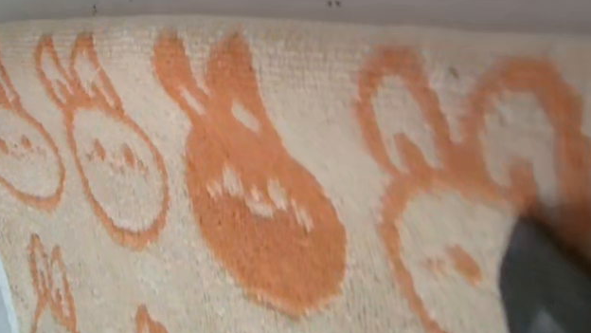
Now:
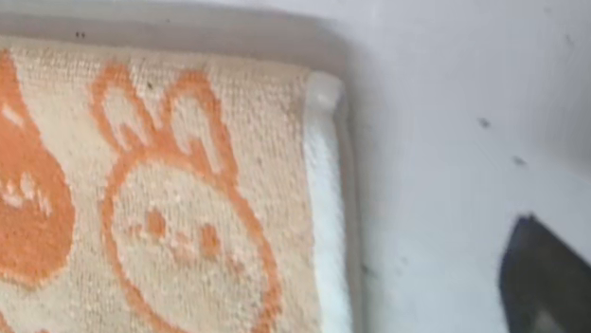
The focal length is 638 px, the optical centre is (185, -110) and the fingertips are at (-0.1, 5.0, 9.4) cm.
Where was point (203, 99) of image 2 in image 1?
[547, 95]
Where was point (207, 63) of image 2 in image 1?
[553, 44]
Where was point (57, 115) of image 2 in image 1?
[304, 116]
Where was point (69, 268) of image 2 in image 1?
[345, 297]
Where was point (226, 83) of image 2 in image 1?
out of view
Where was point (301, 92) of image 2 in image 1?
out of view
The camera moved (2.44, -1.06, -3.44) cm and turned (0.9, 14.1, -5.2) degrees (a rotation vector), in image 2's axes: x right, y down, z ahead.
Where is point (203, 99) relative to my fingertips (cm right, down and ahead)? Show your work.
In image 1: (547, 95)
Lens distortion: small
With the camera's turn undone = (547, 95) rotated by (-0.9, -14.1, 5.2) degrees = (345, 109)
Parallax in x = 345 - 203 = 142 px
Pixels from centre = 345 - 185 = 160 px
Depth = (focal length * move right - pixels from centre * move ahead) / parallax = (638 * 2.44 - 160 * (-3.44)) / 142 = (1556.72 - (-550.4)) / 142 = 2107.12 / 142 = 14.8 cm
Right of the camera ~ 0.4 cm
Down from the camera ~ 4.5 cm
From the fingertips = (right, down, depth) - fingertips = (0.4, 4.5, 14.8) - (-0.1, 5.0, 9.4) = (0.5, -0.5, 5.4) cm
Is that point where the fingertips would close? no
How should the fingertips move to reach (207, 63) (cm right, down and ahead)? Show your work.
In image 1: (553, 44)
Lens distortion: small
With the camera's turn undone = (553, 44) rotated by (-0.9, -14.1, 5.2) degrees = (354, 62)
Parallax in x = 354 - 207 = 147 px
Pixels from centre = 354 - 185 = 169 px
Depth = (focal length * move right - pixels from centre * move ahead) / parallax = (638 * 2.44 - 169 * (-3.44)) / 147 = (1556.72 - (-581.36)) / 147 = 2138.08 / 147 = 14.5 cm
Right of the camera ~ 0.5 cm
Down from the camera ~ 3.7 cm
From the fingertips = (right, down, depth) - fingertips = (0.5, 3.7, 14.5) - (-0.1, 5.0, 9.4) = (0.6, -1.3, 5.1) cm
Is that point where the fingertips would close? no
